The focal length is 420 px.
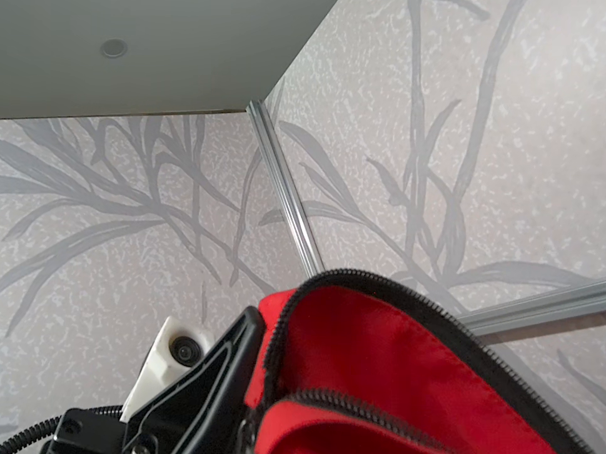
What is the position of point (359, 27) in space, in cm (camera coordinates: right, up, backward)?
(9.1, 31.8, -73.6)

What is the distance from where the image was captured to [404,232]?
738 millimetres

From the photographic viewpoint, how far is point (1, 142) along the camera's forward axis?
2.163 ft

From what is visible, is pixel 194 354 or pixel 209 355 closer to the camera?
pixel 209 355

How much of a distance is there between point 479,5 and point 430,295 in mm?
398

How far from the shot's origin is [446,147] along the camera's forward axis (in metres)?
0.656

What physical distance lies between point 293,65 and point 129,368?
24.72 inches

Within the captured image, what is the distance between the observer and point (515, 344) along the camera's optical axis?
62.2 centimetres

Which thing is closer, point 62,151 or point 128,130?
point 62,151

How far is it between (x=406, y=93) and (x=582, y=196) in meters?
0.279

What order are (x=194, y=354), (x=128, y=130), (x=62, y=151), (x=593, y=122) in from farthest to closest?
(x=128, y=130), (x=62, y=151), (x=593, y=122), (x=194, y=354)

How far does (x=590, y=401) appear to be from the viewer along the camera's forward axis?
562 mm

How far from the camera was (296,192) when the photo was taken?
3.060 feet

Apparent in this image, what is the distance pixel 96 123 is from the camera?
764mm

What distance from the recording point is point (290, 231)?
92.7 centimetres

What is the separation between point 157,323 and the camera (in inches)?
27.69

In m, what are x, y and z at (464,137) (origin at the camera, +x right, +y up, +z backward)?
(0.224, 0.119, -0.633)

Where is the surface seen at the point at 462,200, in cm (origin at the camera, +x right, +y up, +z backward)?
(22.8, 3.6, -65.0)

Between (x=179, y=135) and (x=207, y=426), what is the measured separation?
2.636 ft

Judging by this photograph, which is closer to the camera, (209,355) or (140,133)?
(209,355)

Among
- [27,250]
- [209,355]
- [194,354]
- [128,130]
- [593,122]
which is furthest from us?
[128,130]

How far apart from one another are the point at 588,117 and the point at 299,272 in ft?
1.796

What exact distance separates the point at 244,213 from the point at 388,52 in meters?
0.394
